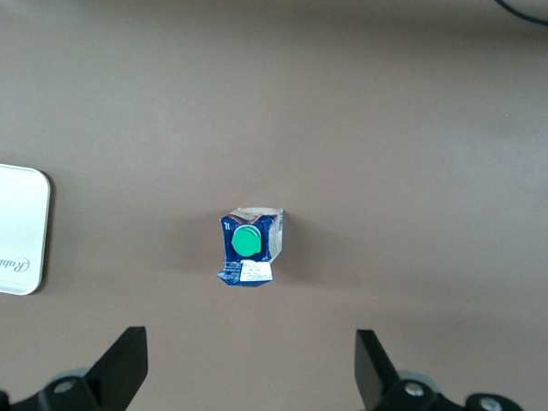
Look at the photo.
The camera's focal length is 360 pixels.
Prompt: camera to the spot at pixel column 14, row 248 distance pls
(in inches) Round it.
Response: 24

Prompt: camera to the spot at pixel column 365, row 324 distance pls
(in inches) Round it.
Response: 23

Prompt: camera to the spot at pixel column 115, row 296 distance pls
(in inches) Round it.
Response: 24

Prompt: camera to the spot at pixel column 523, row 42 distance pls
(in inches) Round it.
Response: 21

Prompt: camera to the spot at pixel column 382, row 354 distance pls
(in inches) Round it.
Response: 5

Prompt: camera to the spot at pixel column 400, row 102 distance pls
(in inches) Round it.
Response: 22

